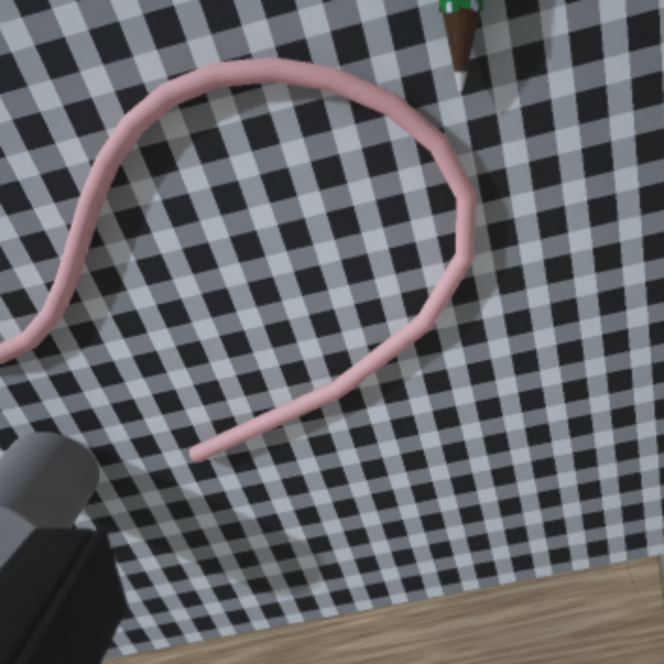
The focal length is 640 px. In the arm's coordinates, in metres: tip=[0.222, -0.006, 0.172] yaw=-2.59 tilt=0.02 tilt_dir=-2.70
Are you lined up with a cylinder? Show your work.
Cylinder: at (21, 499)
Spot straight below the gripper: (399, 280)
Error right in the image ~ -0.108 m
Error up in the image ~ -0.053 m
Image right, in the arm's axes = (cos(yaw), sin(yaw)) = (cos(-2.59), sin(-2.59)) = (-0.852, -0.524)
Image up, in the arm's axes = (-sin(yaw), cos(yaw)) = (0.524, -0.852)
Move = error right * image right + error up * image up = -0.108 * (-0.852, -0.524) + (-0.053) * (0.524, -0.852) = (0.064, 0.102) m
New position = tip + move = (0.222, -0.006) + (0.064, 0.102) = (0.286, 0.096) m
Length of the move = sqrt(0.064**2 + 0.102**2) = 0.120 m
Lined up (within 0.02 m)? 0.120 >= 0.02, so no
